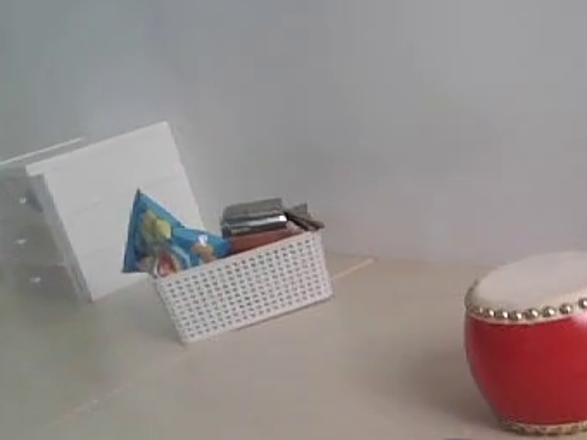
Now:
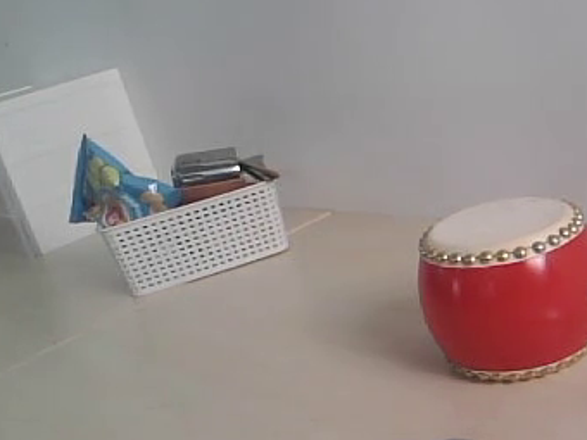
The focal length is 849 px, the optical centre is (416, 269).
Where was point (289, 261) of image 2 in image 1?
[333, 308]
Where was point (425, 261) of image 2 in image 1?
[471, 316]
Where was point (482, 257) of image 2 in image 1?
[528, 314]
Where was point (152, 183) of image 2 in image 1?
[202, 235]
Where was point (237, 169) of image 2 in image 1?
[283, 219]
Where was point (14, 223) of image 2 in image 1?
[67, 271]
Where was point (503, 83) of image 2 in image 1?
[544, 135]
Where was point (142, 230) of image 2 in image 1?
[192, 280]
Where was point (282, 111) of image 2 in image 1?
[326, 161]
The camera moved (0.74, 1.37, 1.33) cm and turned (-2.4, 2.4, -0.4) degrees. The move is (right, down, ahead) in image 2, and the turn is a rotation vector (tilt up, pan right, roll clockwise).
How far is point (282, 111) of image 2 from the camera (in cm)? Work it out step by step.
Match in image 1: (326, 161)
Lens distortion: small
Corrected for the turn = (326, 161) rotated by (2.4, -2.4, 0.4) degrees = (290, 123)
Disparity in y = 123 − 111 = 12 px
Pixels from centre = 123 − 269 = -146 px
Depth = (focal length × move down − pixels from centre × move ahead) ÷ disparity = (849 × 1.37 − (-146) × 1.33) ÷ 12 = (1163.13 − (-194.18)) ÷ 12 = 1357.31 ÷ 12 = 113.1 cm
